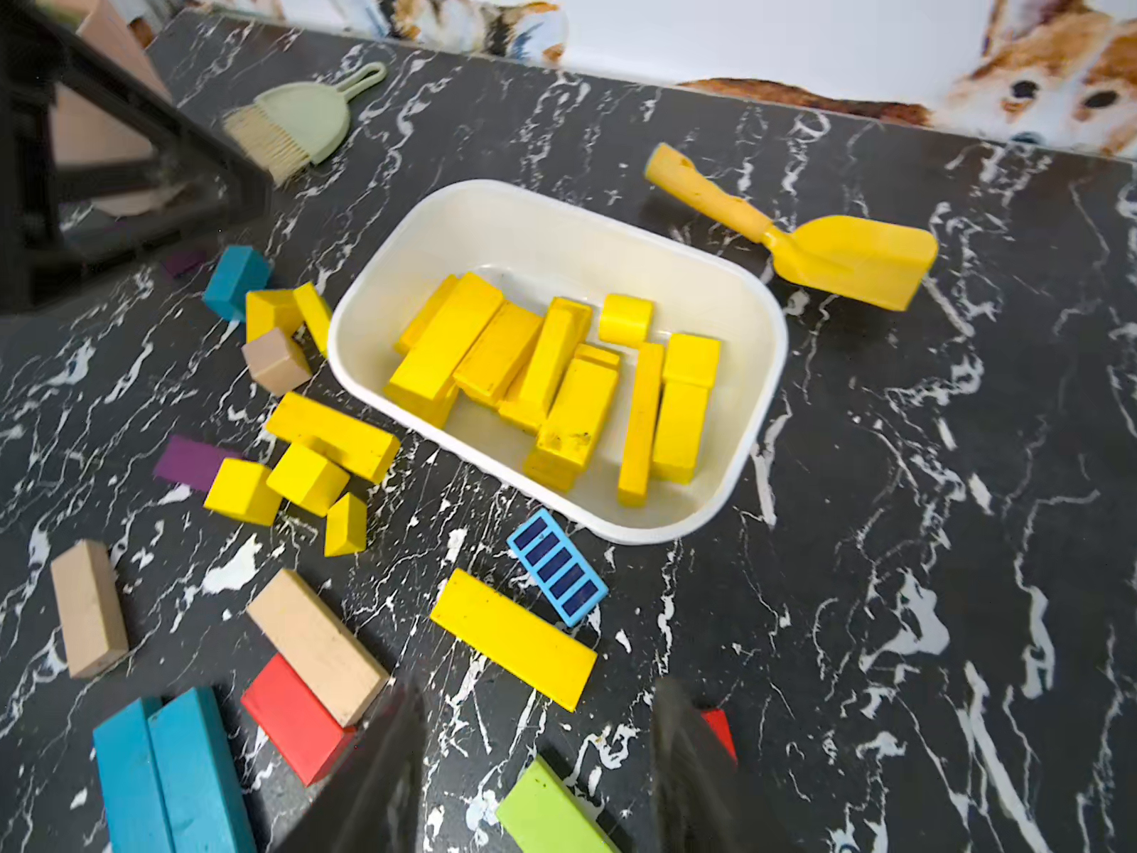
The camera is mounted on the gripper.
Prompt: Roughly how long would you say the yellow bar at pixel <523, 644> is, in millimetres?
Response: About 90 millimetres

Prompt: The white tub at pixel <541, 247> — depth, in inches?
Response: About 13.2 inches

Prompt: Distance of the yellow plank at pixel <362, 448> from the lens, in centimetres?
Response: About 31.1 centimetres

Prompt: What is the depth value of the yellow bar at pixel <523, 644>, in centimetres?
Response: About 25.6 centimetres

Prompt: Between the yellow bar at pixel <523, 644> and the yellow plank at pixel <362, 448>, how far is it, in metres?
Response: About 0.153 metres

